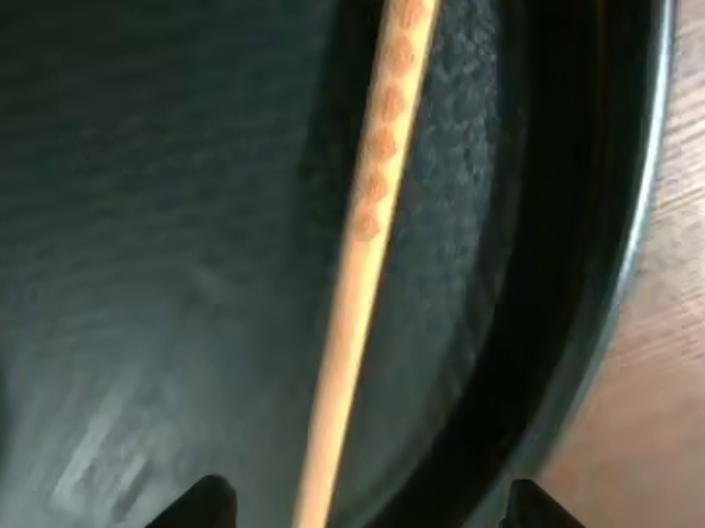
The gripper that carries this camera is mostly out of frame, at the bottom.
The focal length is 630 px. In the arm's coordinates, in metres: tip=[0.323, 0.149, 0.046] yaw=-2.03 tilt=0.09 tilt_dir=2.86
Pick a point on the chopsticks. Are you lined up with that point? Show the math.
Chopsticks: at (369, 223)
Where the gripper would land: (361, 324)
Offset right in the picture ~ 0.002 m
Offset up in the picture ~ 0.025 m
Picture right, in the arm's axes = (cos(yaw), sin(yaw)) = (cos(-2.03), sin(-2.03)) = (-0.443, -0.896)
Picture up, in the arm's axes = (-sin(yaw), cos(yaw)) = (0.896, -0.443)
Move = offset right * picture right + offset up * picture up = 0.002 * (-0.443, -0.896) + 0.025 * (0.896, -0.443) = (0.022, -0.013) m
Target = tip + move = (0.323, 0.149) + (0.022, -0.013) = (0.345, 0.136) m
Length of the move = sqrt(0.022**2 + (-0.013)**2) = 0.026 m
Lined up (within 0.02 m)? 0.026 >= 0.02, so no
